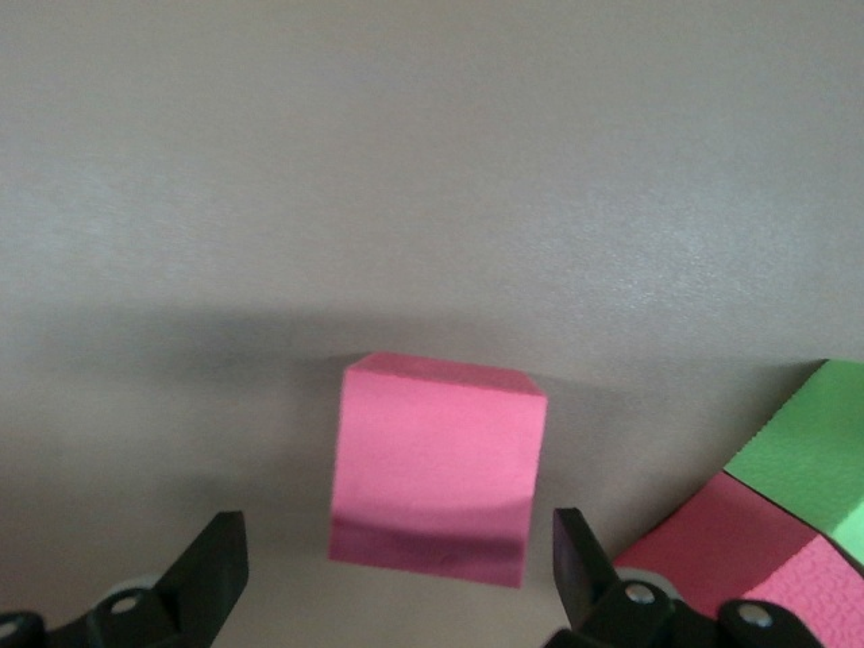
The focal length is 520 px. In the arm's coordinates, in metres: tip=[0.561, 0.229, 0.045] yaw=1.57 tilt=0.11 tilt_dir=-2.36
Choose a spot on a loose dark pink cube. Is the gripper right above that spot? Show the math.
Loose dark pink cube: pixel (439, 463)
Going straight down, the gripper lands at: (400, 516)
Offset right in the image ~ 0.013 m
Offset up in the image ~ 0.020 m
Image right, in the arm's axes = (cos(yaw), sin(yaw)) = (cos(1.57), sin(1.57)) = (0.001, 1.000)
Image up, in the arm's axes = (-sin(yaw), cos(yaw)) = (-1.000, 0.001)
Move = offset right * image right + offset up * image up = 0.013 * (0.001, 1.000) + 0.020 * (-1.000, 0.001) = (-0.020, 0.013) m
New position = tip + move = (0.561, 0.229) + (-0.020, 0.013) = (0.541, 0.242) m
Distance to move = sqrt((-0.020)**2 + 0.013**2) = 0.024 m
Lined up (within 0.02 m)? 0.024 >= 0.02, so no
